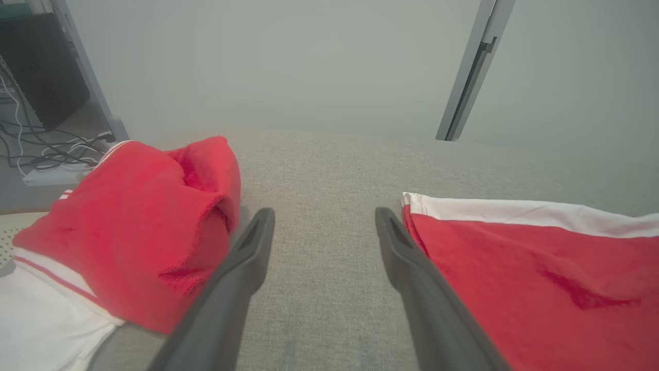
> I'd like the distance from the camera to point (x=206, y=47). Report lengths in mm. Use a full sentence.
In camera coordinates, point (x=206, y=47) has a depth of 608 mm.
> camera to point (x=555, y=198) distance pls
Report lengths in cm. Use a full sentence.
Along the camera's viewing axis, point (x=555, y=198) is 29.9 cm out.
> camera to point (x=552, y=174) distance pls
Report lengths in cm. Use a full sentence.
In this image, the depth of point (x=552, y=174) is roughly 34.9 cm.
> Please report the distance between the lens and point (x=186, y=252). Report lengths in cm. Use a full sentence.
The camera is separated from point (x=186, y=252) by 15.4 cm.
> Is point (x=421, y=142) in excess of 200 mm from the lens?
yes
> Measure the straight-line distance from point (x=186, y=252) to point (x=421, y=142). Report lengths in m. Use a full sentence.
Measured in 3D, the distance from point (x=186, y=252) to point (x=421, y=142) is 0.384 m.
